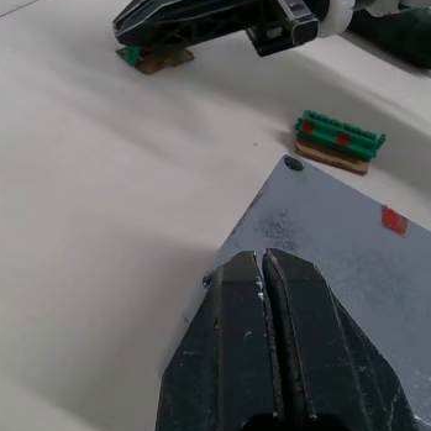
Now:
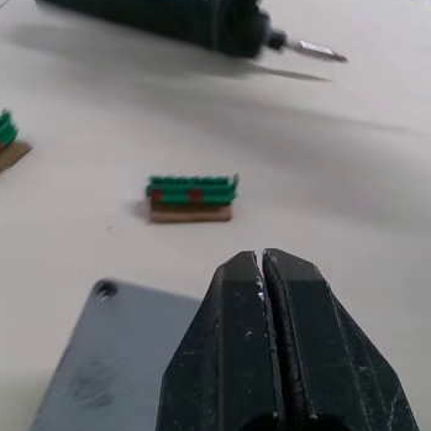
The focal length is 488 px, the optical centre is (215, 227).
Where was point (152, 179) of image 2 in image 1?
[307, 113]
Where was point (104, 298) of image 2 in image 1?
[290, 170]
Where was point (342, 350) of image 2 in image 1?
on the gripper
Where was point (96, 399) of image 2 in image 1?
[283, 241]
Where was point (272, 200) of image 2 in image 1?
[405, 171]
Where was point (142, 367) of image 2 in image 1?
[324, 232]
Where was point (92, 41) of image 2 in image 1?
out of view
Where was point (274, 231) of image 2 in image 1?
[404, 197]
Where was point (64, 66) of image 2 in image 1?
hidden
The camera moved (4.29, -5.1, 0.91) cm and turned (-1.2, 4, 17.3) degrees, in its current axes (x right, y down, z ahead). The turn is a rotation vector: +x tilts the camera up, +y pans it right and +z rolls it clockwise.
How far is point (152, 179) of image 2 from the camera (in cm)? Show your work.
Match in image 1: (307, 113)
Lens distortion: small
With the camera's turn undone = (307, 113) rotated by (1.2, -4, -17.3) degrees = (234, 86)
Parallax in y = 86 - 179 = -93 px
Pixels from centre = 86 - 227 = -141 px
Depth = (focal length * move down - pixels from centre * move ahead) / parallax = (488 * (-5.1) - (-141) * 0.91) / (-93) = (-2488.8 - (-128.31)) / (-93) = -2360.49 / (-93) = 25.4 cm
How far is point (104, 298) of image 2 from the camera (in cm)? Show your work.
Match in image 1: (290, 170)
Lens distortion: small
With the camera's turn undone = (290, 170) rotated by (1.2, -4, -17.3) degrees = (234, 146)
Parallax in y = 146 - 298 = -152 px
Pixels from centre = 146 - 227 = -81 px
Depth = (focal length * move down - pixels from centre * move ahead) / parallax = (488 * (-5.1) - (-81) * 0.91) / (-152) = (-2488.8 - (-73.71)) / (-152) = -2415.09 / (-152) = 15.9 cm
